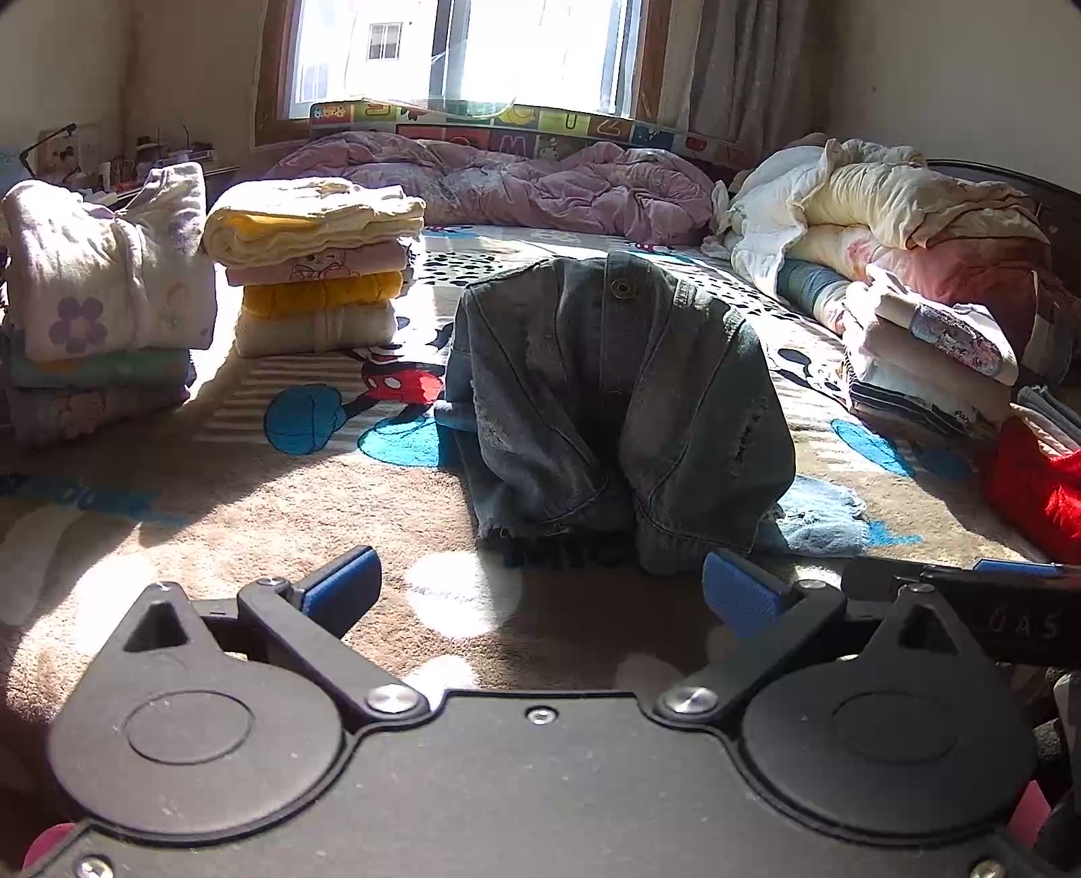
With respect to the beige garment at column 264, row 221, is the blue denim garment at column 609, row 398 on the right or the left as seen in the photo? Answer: Right.
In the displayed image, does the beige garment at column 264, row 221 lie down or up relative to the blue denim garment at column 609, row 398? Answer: Up.
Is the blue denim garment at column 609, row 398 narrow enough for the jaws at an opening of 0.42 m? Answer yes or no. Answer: Yes.
